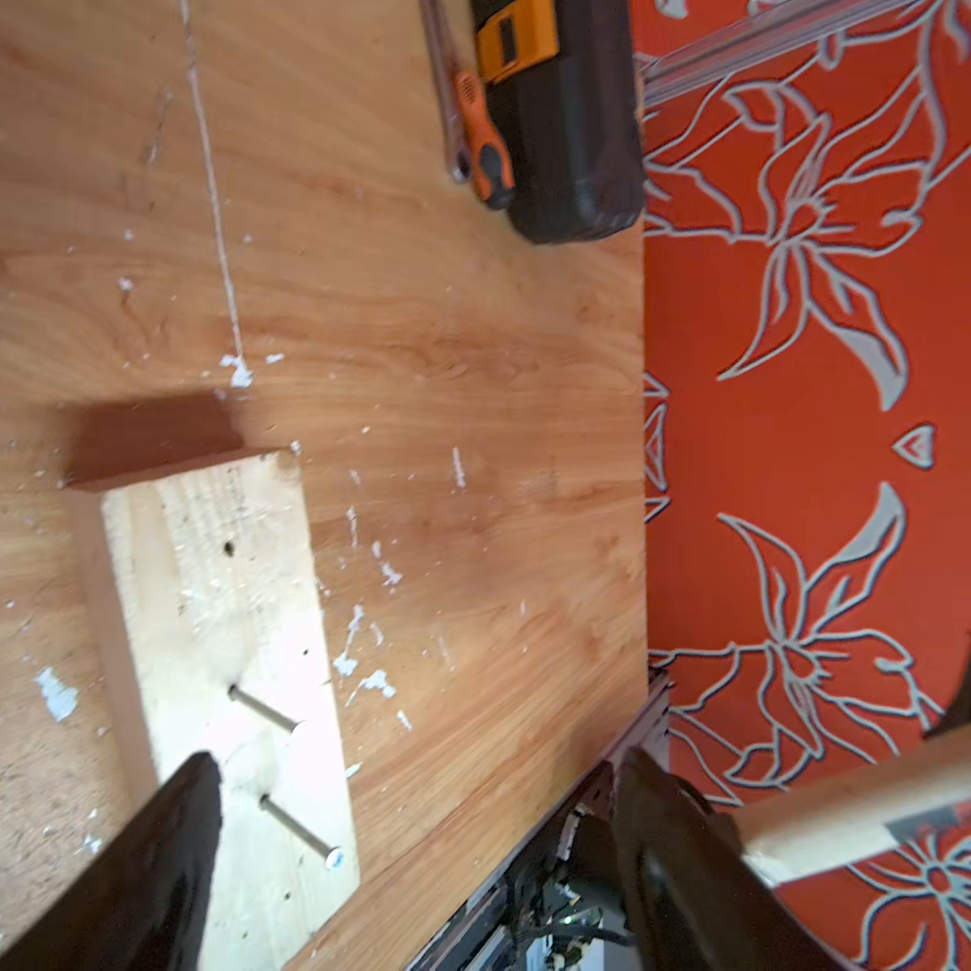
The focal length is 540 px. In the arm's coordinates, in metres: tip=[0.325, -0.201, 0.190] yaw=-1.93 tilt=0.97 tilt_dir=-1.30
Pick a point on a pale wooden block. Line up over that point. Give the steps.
Pale wooden block: at (196, 544)
Going straight down, the gripper lands at: (73, 625)
Offset right in the image: about 0.026 m
Offset up in the image: about 0.029 m
Image right, in the arm's axes = (cos(yaw), sin(yaw)) = (cos(-1.93), sin(-1.93)) = (-0.352, -0.936)
Image up, in the arm's axes = (-sin(yaw), cos(yaw)) = (0.936, -0.352)
Move = offset right * image right + offset up * image up = 0.026 * (-0.352, -0.936) + 0.029 * (0.936, -0.352) = (0.018, -0.035) m
Target = tip + move = (0.325, -0.201) + (0.018, -0.035) = (0.343, -0.236) m
Length of the move = sqrt(0.018^2 + (-0.035)^2) = 0.039 m
Lined up already (within 0.02 m)? 0.039 >= 0.02, so no
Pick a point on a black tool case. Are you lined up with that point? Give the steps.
Black tool case: at (563, 109)
Going straight down, the gripper lands at: (73, 625)
Offset right in the image: about 0.274 m
Offset up in the image: about 0.295 m
Image right, in the arm's axes = (cos(yaw), sin(yaw)) = (cos(-1.93), sin(-1.93)) = (-0.352, -0.936)
Image up, in the arm's axes = (-sin(yaw), cos(yaw)) = (0.936, -0.352)
Move = offset right * image right + offset up * image up = 0.274 * (-0.352, -0.936) + 0.295 * (0.936, -0.352) = (0.180, -0.360) m
Target = tip + move = (0.325, -0.201) + (0.180, -0.360) = (0.505, -0.561) m
Length of the move = sqrt(0.180^2 + (-0.360)^2) = 0.402 m
Lined up (within 0.02 m)? 0.402 >= 0.02, so no
